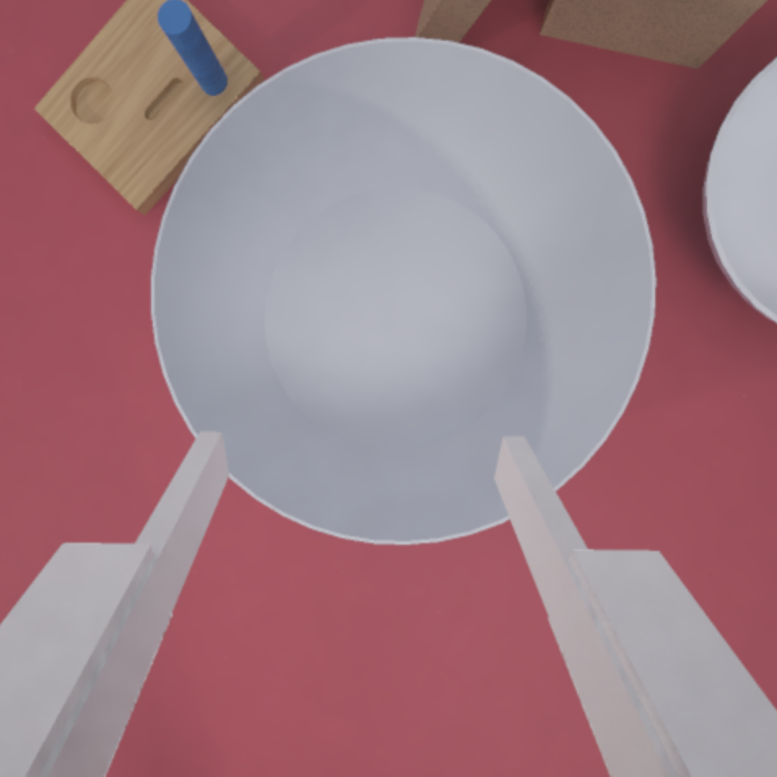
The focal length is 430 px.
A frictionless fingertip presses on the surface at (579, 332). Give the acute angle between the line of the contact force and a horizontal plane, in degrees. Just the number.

18

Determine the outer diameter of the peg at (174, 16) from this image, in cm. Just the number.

1.9

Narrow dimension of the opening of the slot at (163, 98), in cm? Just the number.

0.9

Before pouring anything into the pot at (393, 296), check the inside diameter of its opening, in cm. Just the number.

22.9

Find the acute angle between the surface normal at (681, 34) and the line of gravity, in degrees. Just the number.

90

